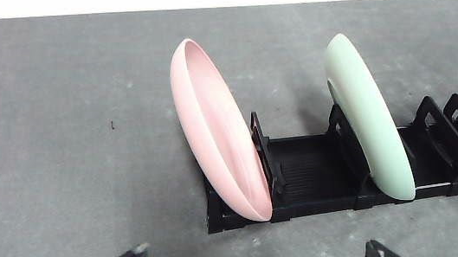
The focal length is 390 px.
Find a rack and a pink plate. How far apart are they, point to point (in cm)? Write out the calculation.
Rack: pixel (317, 173), depth: about 50.2 cm
Pink plate: pixel (240, 166), depth: about 42.2 cm
Offset in the image plane: about 9.6 cm
Depth offset = 50.2 - 42.2 = 8.0 cm
Straight-line distance = sqrt(offset in the image plane^2 + depth offset^2) = sqrt(9.6^2 + 8.0^2) = 12.5 cm
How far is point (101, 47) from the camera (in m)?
0.636
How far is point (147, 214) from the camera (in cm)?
44.9
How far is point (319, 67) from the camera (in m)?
0.661
